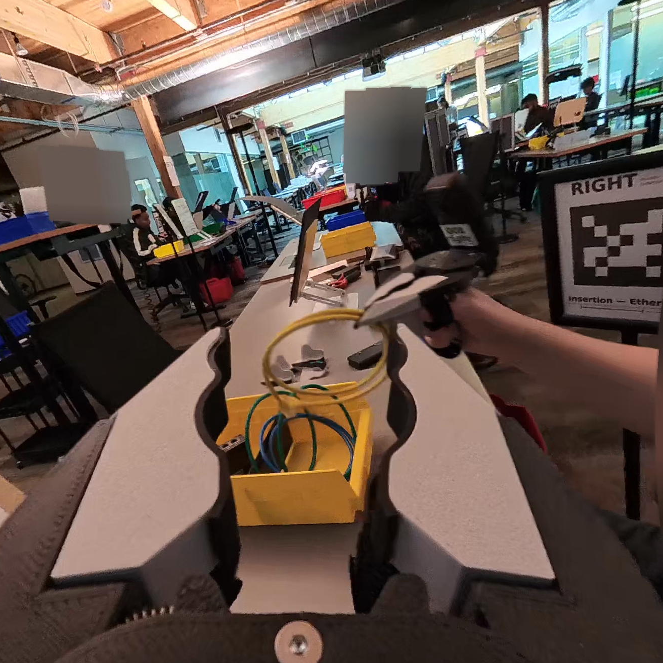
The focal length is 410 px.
- the yellow bin seen at (x=294, y=498)/the spot at pixel (x=296, y=449) farther from lens: the spot at pixel (x=296, y=449)
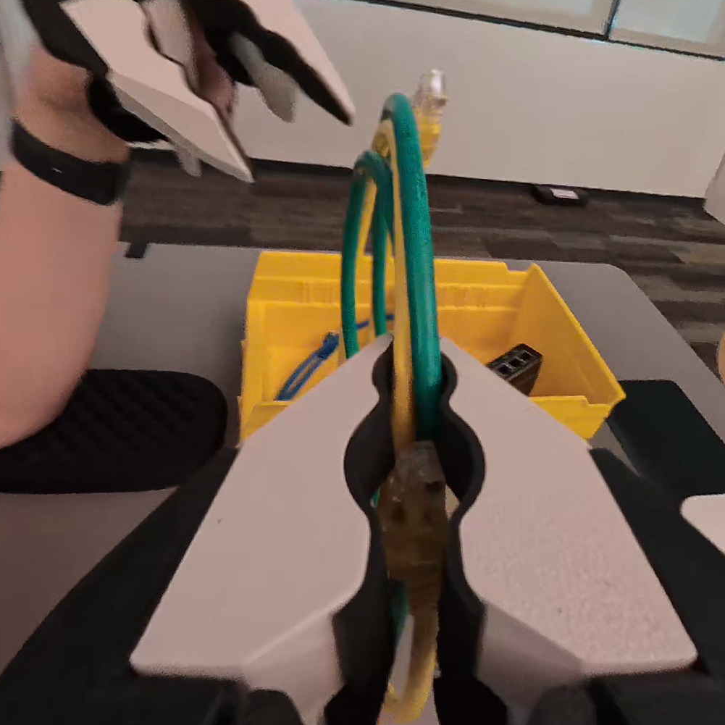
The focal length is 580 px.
- the spot at pixel (x=623, y=94)/the spot at pixel (x=568, y=380) farther from lens: the spot at pixel (x=623, y=94)
